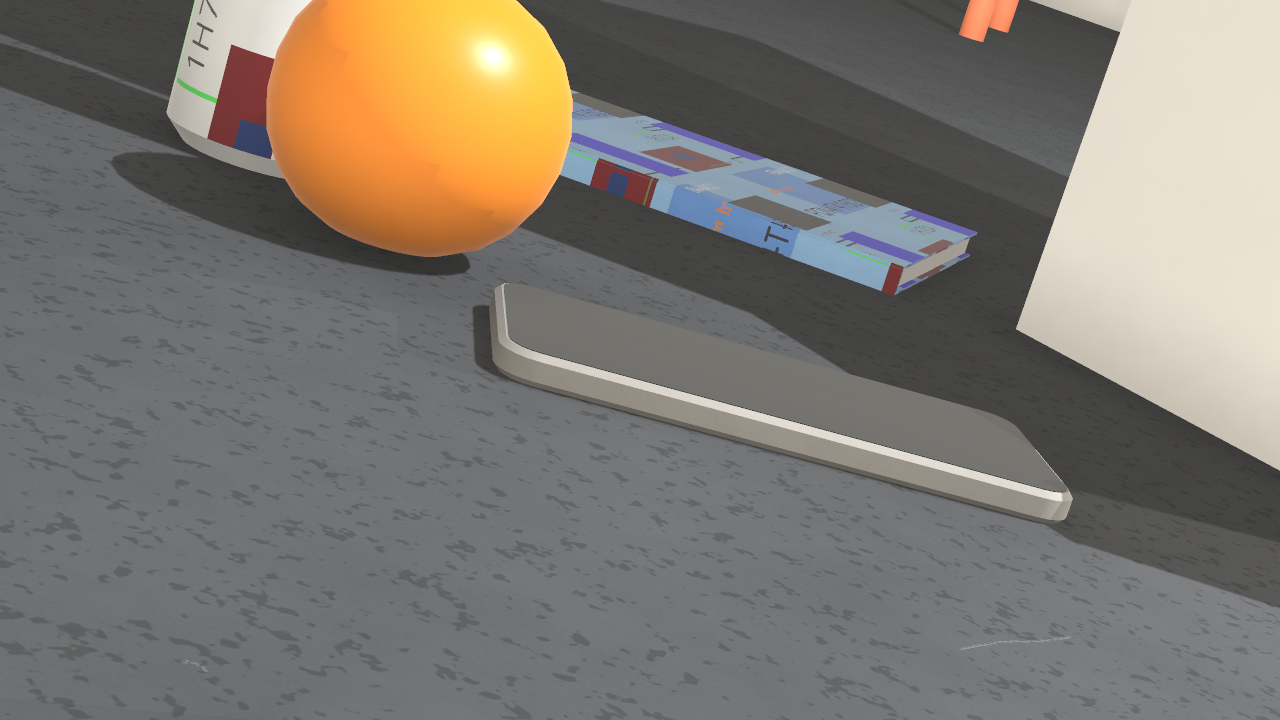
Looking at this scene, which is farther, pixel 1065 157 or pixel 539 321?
pixel 1065 157

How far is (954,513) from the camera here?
0.527 meters

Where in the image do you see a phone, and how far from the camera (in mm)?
(770, 402), 542 mm

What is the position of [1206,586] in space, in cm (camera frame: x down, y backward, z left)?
(5.4, -53.2, -13.4)

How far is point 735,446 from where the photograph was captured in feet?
1.727

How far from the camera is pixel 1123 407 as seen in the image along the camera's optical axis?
2.336ft

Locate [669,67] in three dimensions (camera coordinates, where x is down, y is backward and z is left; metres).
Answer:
(-0.165, -1.266, -0.017)

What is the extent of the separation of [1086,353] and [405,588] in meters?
0.431

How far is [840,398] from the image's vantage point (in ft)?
1.866

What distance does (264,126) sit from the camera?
2.138ft

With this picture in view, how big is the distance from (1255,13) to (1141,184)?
2.67 inches

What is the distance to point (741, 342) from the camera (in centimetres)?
63.6

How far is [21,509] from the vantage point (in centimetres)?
35.9

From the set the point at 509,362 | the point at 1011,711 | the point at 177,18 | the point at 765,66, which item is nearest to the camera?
the point at 1011,711

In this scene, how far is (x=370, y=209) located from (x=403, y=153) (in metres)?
0.020

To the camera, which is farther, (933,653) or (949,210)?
(949,210)

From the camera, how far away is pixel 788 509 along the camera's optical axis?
48.9cm

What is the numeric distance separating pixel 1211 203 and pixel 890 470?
0.785 feet
